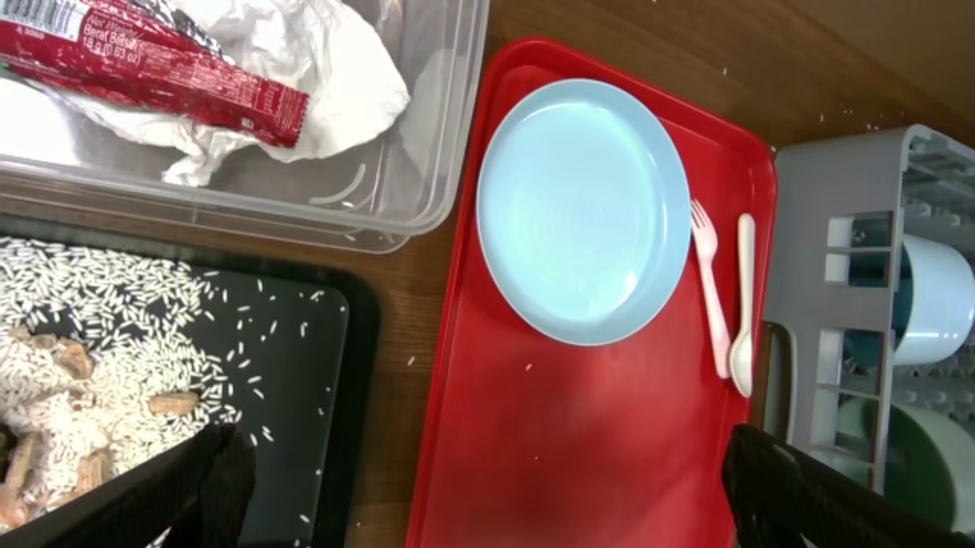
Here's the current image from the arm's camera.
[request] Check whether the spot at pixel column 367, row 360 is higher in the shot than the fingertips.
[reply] Yes
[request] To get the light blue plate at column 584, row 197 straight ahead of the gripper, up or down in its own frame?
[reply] Down
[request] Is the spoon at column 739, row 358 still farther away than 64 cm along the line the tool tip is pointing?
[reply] No
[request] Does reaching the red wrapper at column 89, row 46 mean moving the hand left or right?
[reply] Left
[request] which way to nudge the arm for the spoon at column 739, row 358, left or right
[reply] Right
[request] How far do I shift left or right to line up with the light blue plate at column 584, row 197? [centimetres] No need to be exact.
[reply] 7 cm to the right
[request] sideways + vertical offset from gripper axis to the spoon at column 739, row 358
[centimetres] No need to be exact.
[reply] 21 cm to the right, 18 cm down
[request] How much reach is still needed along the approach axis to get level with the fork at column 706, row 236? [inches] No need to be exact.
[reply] Approx. 12 in
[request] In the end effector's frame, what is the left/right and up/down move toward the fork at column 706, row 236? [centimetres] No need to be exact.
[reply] 18 cm to the right, 8 cm down
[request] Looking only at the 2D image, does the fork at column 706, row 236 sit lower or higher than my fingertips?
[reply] Higher
